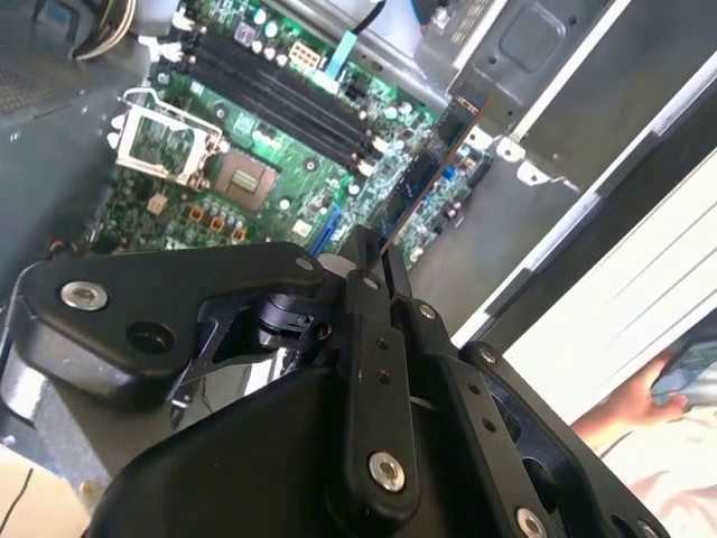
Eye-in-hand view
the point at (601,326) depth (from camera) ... 44.8 cm
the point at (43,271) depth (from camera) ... 6.9 cm
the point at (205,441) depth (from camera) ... 6.2 cm
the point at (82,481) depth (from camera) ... 6.2 cm
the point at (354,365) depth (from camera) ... 8.1 cm
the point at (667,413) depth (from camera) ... 71.0 cm
